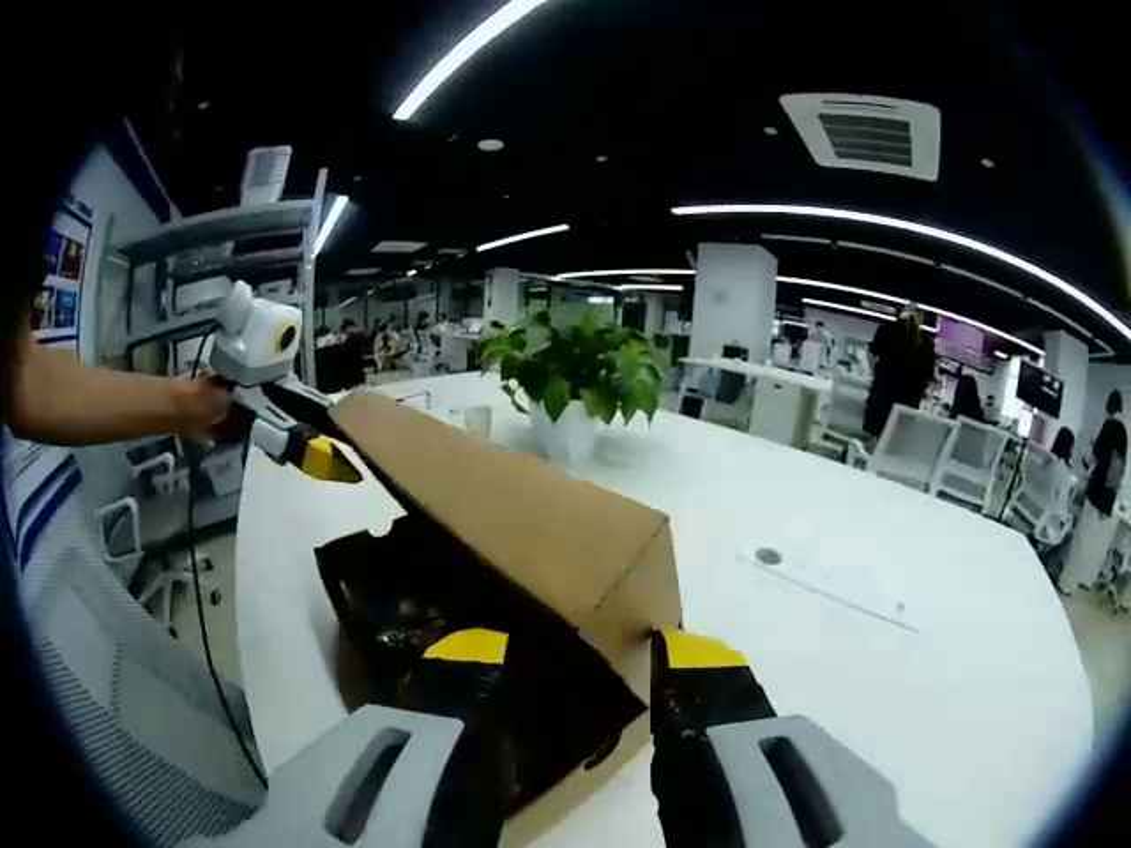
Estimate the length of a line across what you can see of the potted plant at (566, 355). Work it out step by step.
Physical size ≈ 23.6 cm
Edge pixels: (541, 311), (605, 423)
Apparent size = √((605 - 541)² + (423 - 311)²) = 129 px
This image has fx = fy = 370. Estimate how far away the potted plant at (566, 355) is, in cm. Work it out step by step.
Distance = focal length × physical size / apparent size = 370 × 23.6 / 129 = 67.7 cm
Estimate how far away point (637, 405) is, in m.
0.683
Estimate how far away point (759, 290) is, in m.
4.772
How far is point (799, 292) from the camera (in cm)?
509.7
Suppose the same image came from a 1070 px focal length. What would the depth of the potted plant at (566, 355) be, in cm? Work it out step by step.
Distance = focal length × physical size / apparent size = 1070 × 23.6 / 129 = 195.8 cm
